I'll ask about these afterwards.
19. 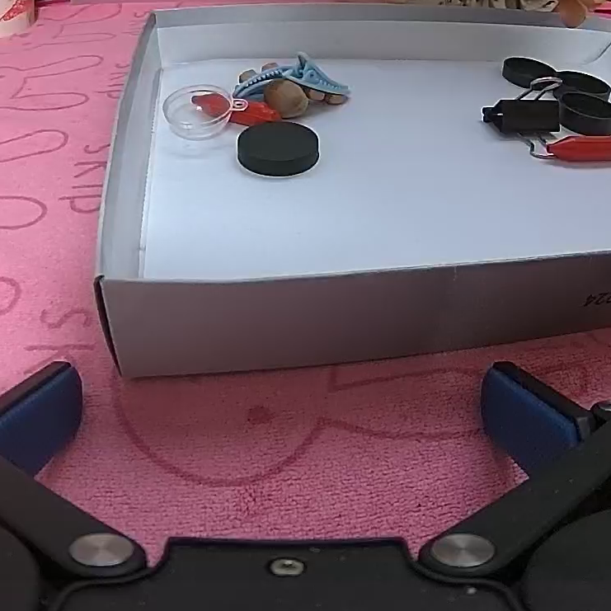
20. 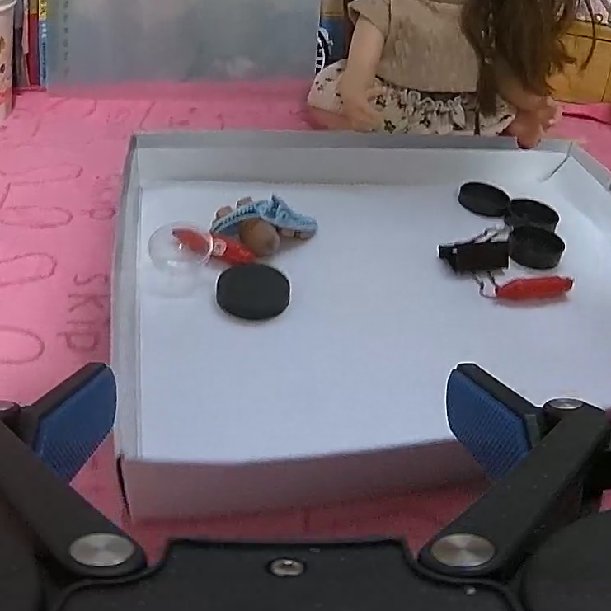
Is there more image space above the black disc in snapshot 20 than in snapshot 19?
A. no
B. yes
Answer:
B
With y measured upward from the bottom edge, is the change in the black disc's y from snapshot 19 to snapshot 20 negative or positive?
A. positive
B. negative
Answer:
B
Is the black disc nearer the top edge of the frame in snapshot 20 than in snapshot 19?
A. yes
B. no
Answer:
B
